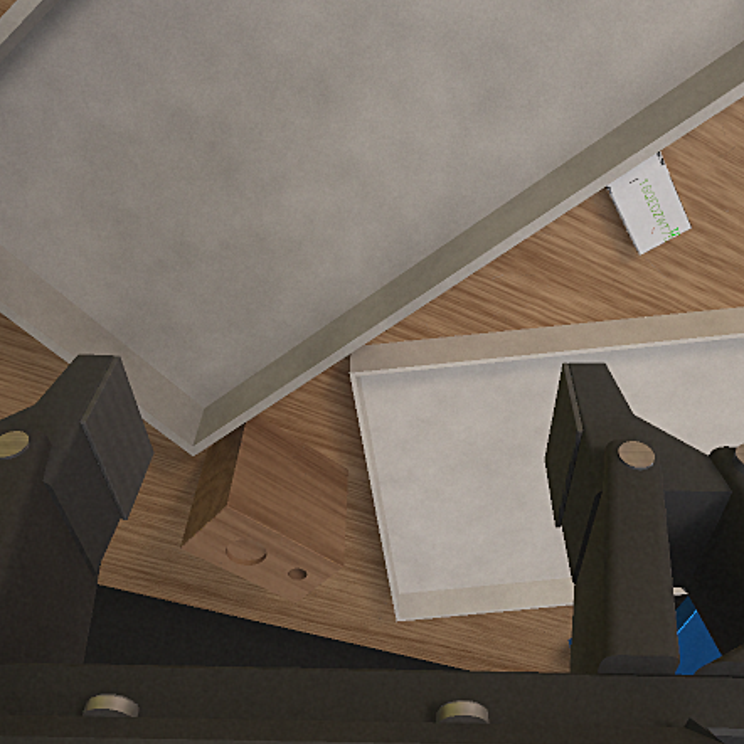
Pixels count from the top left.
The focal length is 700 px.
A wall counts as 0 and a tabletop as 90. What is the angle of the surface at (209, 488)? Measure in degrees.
0

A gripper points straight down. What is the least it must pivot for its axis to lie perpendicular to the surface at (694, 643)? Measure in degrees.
28

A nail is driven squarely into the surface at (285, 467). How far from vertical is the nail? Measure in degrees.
90

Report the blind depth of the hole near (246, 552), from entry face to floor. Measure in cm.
0.4

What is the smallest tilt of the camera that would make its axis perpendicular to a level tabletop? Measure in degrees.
37

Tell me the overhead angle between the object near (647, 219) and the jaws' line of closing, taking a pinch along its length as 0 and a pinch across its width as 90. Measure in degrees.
57

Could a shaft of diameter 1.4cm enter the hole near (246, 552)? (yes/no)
yes

